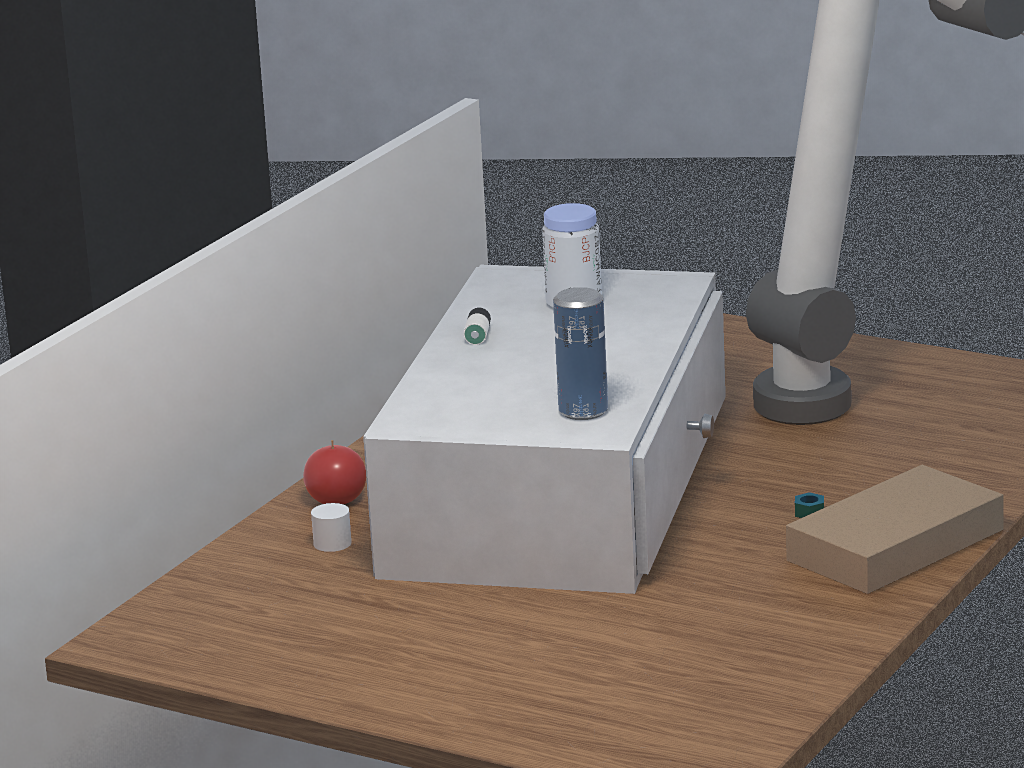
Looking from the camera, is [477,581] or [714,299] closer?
[477,581]

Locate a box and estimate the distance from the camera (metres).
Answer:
[894, 528], 3.566 metres

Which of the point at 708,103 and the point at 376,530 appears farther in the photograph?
the point at 708,103

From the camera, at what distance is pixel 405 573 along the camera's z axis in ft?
11.82

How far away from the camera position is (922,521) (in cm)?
357.9

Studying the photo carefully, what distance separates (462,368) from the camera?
3.72 m

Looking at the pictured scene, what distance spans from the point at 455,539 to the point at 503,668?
0.21 meters

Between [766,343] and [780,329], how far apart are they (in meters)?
0.27

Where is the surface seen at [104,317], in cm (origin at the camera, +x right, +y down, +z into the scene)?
(-45.0, -7.3, 371.2)

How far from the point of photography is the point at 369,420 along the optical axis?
424.6cm

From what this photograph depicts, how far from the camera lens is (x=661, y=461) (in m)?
3.61

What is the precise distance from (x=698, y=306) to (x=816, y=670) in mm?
624

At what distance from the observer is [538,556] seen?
3.56 m

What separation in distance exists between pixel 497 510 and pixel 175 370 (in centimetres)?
49.9

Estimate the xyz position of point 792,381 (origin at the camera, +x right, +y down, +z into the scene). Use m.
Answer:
(0.329, -0.003, 3.945)

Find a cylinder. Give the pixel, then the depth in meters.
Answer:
[331, 527], 3.674 meters

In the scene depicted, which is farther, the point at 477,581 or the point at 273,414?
the point at 273,414

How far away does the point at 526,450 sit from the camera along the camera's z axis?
351.4cm

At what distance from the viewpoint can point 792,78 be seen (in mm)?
6720
